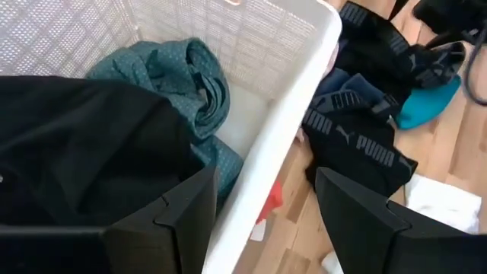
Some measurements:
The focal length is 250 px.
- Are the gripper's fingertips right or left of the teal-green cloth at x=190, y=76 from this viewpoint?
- right
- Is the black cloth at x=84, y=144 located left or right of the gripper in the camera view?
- left
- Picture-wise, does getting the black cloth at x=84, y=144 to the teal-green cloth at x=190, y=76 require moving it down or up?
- up
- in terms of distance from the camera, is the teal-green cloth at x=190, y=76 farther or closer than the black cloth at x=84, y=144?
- farther
